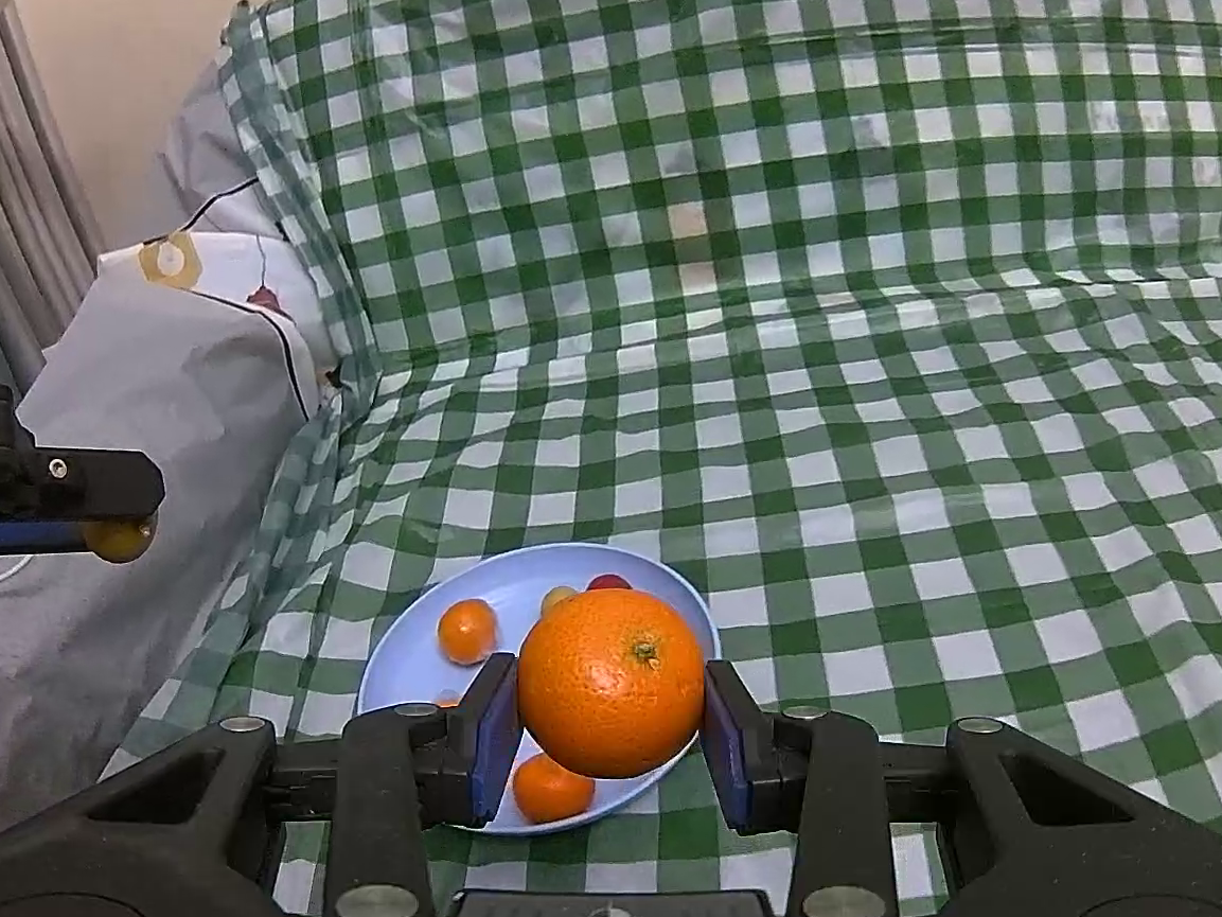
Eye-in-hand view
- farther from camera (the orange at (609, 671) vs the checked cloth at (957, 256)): The checked cloth.
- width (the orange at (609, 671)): 3.1 cm.
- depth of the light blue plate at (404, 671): 43.7 cm.
